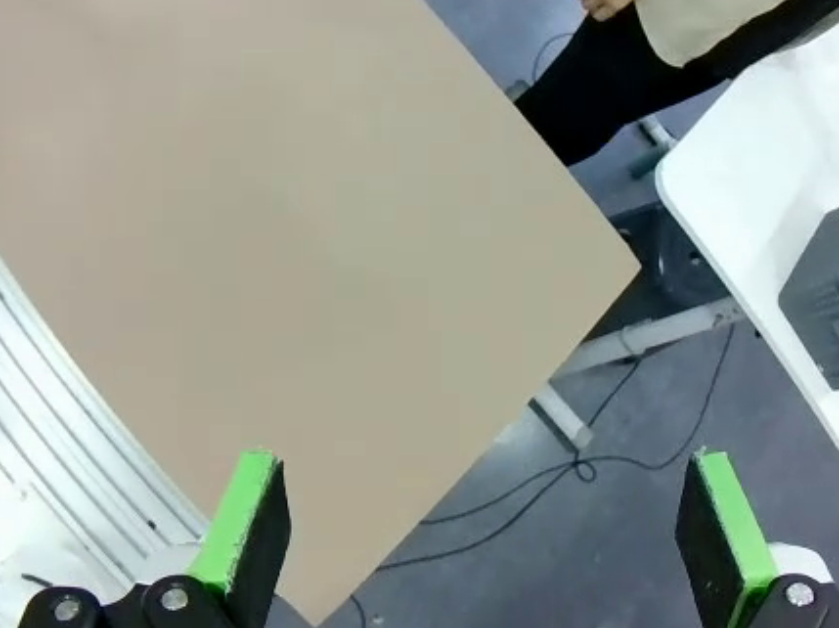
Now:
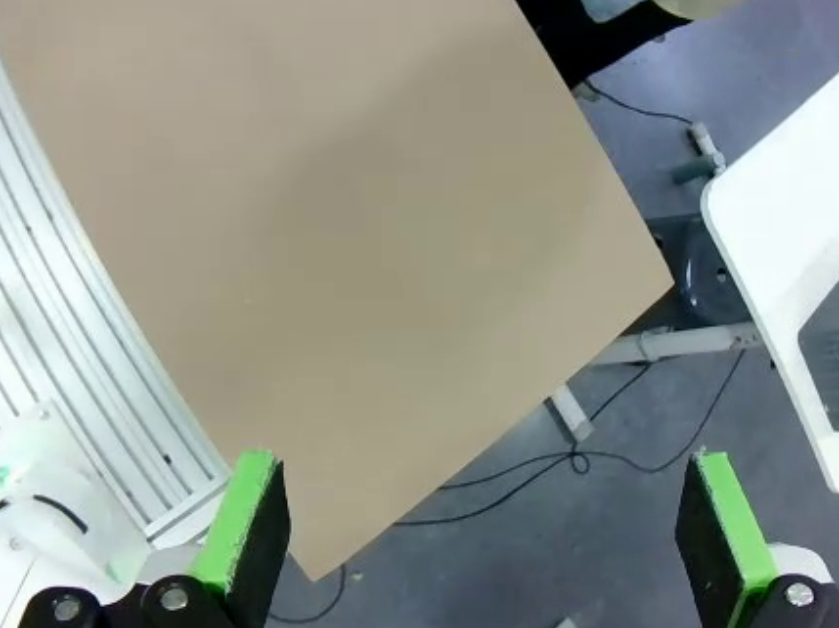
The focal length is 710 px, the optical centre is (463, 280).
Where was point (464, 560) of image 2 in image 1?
[484, 587]
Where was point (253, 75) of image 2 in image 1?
[178, 122]
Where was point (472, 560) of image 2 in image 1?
[492, 586]
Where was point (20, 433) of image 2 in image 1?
[0, 516]
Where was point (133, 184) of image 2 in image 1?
[73, 248]
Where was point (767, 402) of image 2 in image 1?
[764, 378]
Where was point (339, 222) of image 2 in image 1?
[285, 256]
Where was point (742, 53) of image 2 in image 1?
hidden
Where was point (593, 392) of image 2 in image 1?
[587, 397]
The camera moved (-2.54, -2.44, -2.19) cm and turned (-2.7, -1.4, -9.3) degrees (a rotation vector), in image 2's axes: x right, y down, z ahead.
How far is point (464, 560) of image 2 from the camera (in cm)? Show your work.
Match in image 1: (484, 587)
Lens distortion: too large to triangulate
Depth by eye ≈ 169.7 cm
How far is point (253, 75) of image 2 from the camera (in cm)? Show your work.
Match in image 1: (178, 122)
Lens distortion: too large to triangulate
Depth by eye ≈ 70.6 cm
